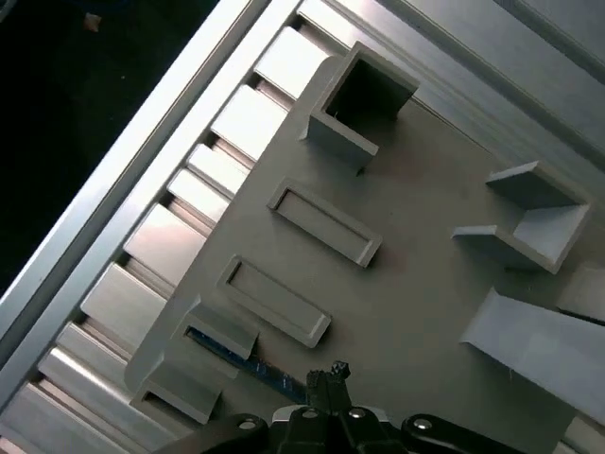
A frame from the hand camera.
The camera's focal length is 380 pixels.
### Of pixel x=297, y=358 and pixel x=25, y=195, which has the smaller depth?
Pixel x=297, y=358.

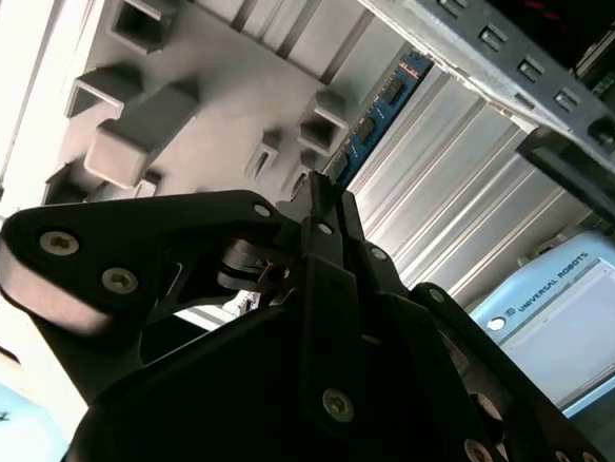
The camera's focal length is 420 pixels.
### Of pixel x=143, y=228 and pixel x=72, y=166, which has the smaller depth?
Pixel x=143, y=228.

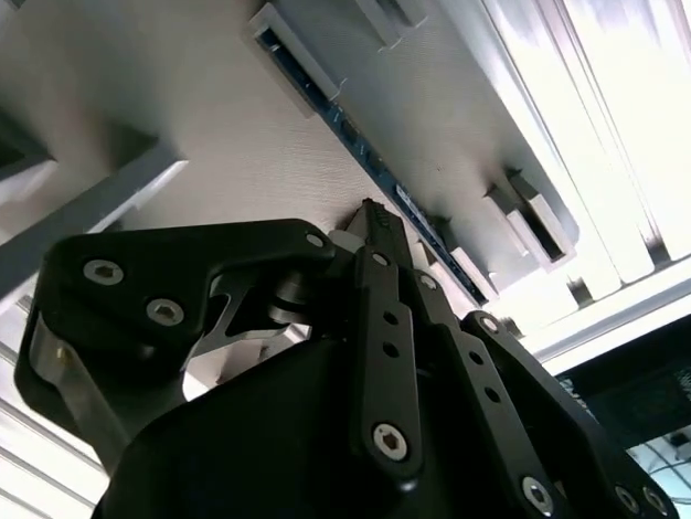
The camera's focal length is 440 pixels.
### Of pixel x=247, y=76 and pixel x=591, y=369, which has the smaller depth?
Pixel x=247, y=76.

